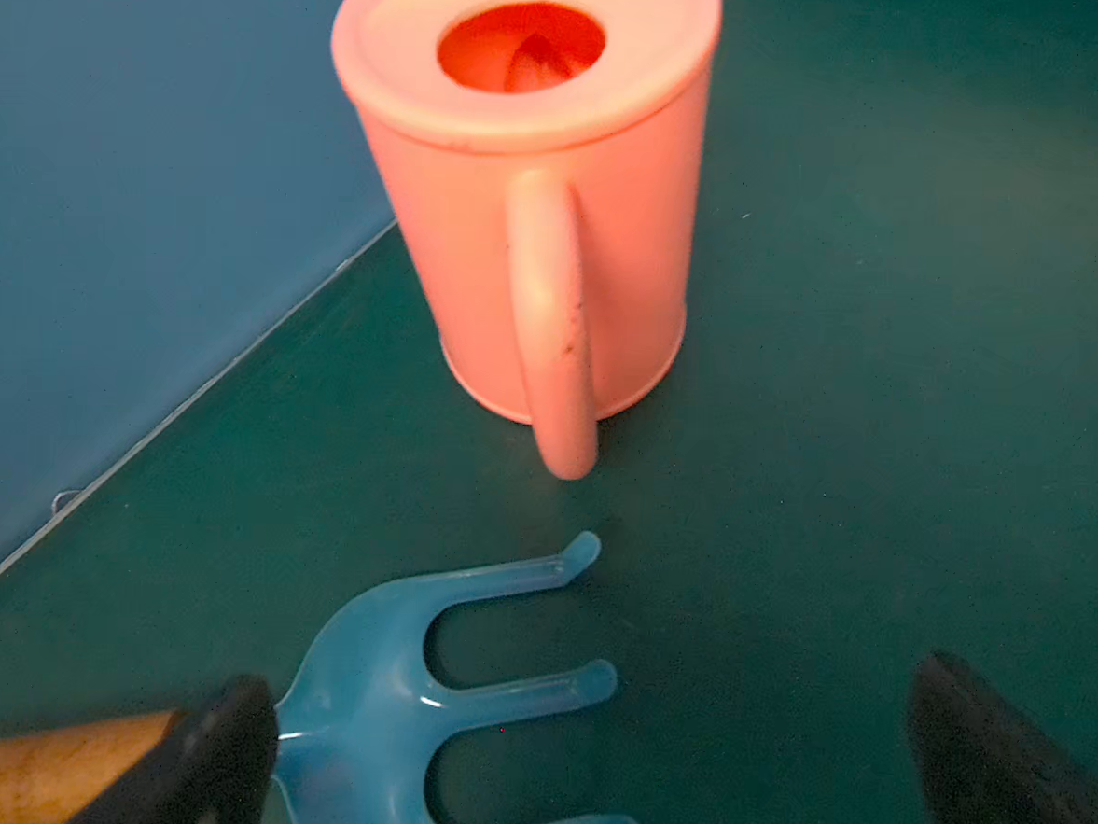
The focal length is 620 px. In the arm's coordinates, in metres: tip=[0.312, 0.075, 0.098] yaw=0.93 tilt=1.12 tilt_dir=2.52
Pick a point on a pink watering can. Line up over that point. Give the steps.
Pink watering can: pixel (531, 156)
Where the gripper would land: (587, 764)
Error right in the image ≈ -0.008 m
Error up in the image ≈ 0.091 m
Image right, in the arm's axes = (cos(yaw), sin(yaw)) = (cos(0.93), sin(0.93)) = (0.598, 0.802)
Image up, in the arm's axes = (-sin(yaw), cos(yaw)) = (-0.802, 0.598)
Move = error right × image right + error up × image up = -0.008 × (0.598, 0.802) + 0.091 × (-0.802, 0.598) = (-0.078, 0.048) m
New position = tip + move = (0.312, 0.075) + (-0.078, 0.048) = (0.234, 0.123) m
Length of the move = √((-0.078)² + 0.048²) = 0.092 m
Lined up already (within 0.02 m)? 0.092 ≥ 0.02, so no
